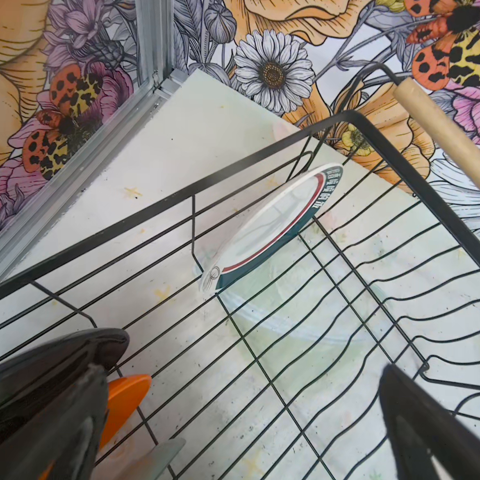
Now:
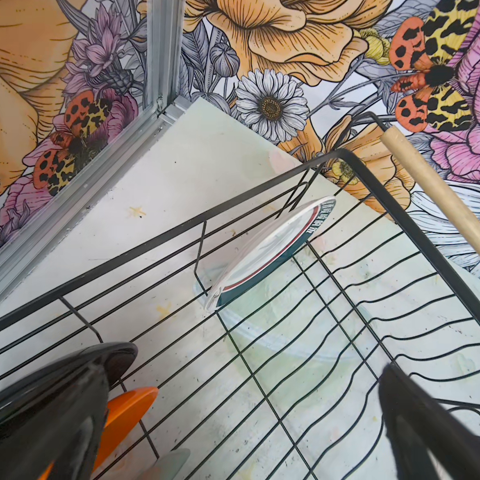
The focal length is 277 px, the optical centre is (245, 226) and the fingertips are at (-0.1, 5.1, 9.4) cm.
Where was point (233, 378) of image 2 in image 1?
[236, 363]
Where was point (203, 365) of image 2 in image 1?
[204, 349]
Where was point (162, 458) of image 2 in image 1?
[161, 444]
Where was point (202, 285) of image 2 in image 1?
[201, 267]
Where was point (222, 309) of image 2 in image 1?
[223, 291]
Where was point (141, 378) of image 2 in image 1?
[140, 364]
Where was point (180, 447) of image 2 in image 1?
[181, 433]
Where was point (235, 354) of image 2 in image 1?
[238, 338]
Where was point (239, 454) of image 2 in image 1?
[243, 440]
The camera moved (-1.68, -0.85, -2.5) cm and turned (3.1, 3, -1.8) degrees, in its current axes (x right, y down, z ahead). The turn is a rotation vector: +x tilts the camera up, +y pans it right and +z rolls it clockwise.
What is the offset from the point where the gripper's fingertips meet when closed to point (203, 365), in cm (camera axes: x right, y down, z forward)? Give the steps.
Match in image 1: (204, 349)
Lens distortion: small
Without the rotation = (204, 349) rotated by (-3.1, -3, 1.8) degrees = (184, 367)
Parallax in x = 184 - 203 = -19 px
Pixels from centre = 184 - 245 = -61 px
Depth = (focal length × move right - pixels from centre × move ahead) / parallax = (277 × (-1.68) - (-61) × (-2.5)) / (-19) = (-465.36 - 152.5) / (-19) = -617.86 / (-19) = 32.5 cm
Right of the camera ≈ -4.9 cm
Down from the camera ≈ 15.2 cm
From the fingertips = (right, down, depth) - fingertips = (-4.9, 15.2, 32.5) - (-0.1, 5.1, 9.4) = (-4.8, 10.1, 23.1) cm
Between the fingers? no
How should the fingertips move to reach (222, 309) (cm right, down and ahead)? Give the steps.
Match in image 1: (223, 291)
Lens distortion: small
Without the rotation = (223, 291) rotated by (-3.1, -3, 1.8) degrees = (206, 306)
Parallax in x = 206 - 222 = -16 px
Pixels from centre = 206 - 245 = -39 px
Depth = (focal length × move right - pixels from centre × move ahead) / parallax = (277 × (-1.68) - (-39) × (-2.5)) / (-16) = (-465.36 - 97.5) / (-16) = -562.86 / (-16) = 35.2 cm
Right of the camera ≈ -2.9 cm
Down from the camera ≈ 9.8 cm
From the fingertips = (right, down, depth) - fingertips = (-2.9, 9.8, 35.2) - (-0.1, 5.1, 9.4) = (-2.8, 4.7, 25.8) cm
Between the fingers? no
